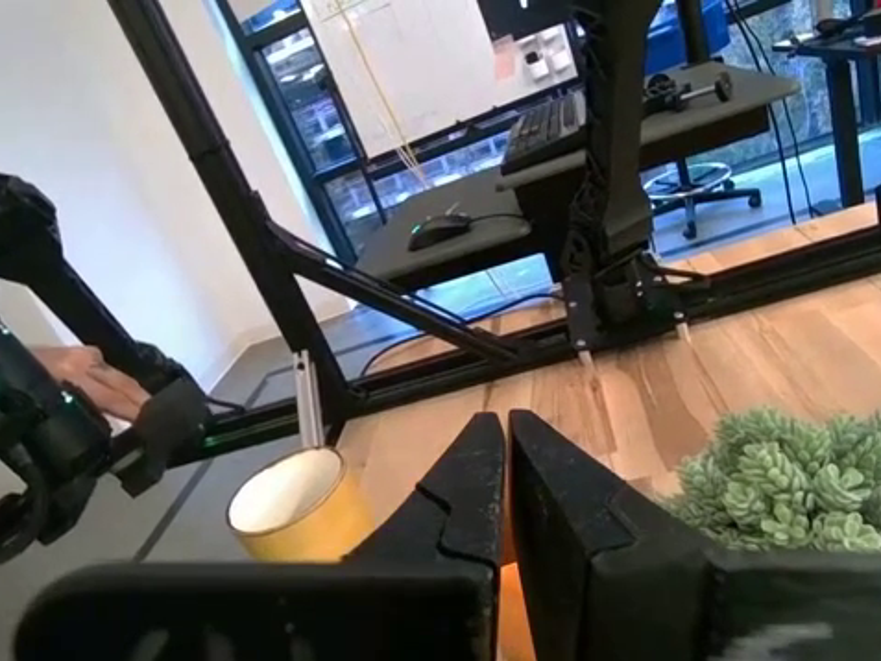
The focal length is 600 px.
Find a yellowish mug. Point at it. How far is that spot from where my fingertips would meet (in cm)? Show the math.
Where the fingertips would meet: pixel (501, 435), depth ≈ 10.9 cm
Yellowish mug: pixel (300, 517), depth ≈ 39.8 cm
Ahead = object depth - fingertip depth = 39.8 - 10.9 = 28.9 cm
Right of the fingertips ≈ -10.6 cm
Down from the fingertips ≈ 10.4 cm
Total distance = √(ahead² + right² + down²) = √(28.9² + (-10.6)² + 10.4²) = 32.5 cm
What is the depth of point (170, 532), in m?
2.278
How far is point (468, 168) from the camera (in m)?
3.270
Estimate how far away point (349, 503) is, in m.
0.426
